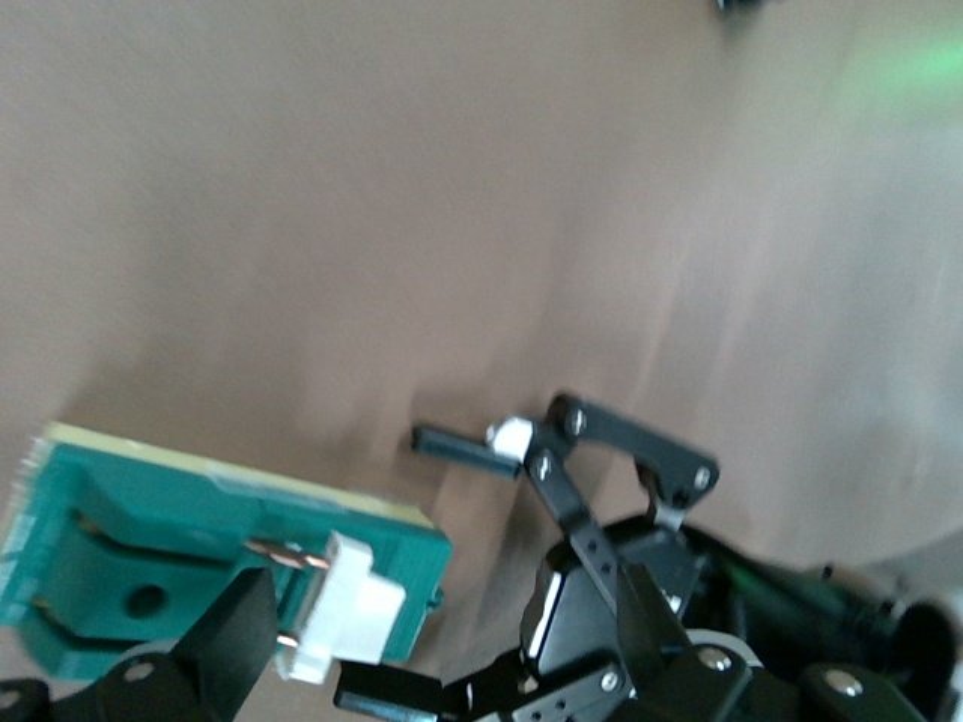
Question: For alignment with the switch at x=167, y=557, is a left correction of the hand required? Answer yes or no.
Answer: yes

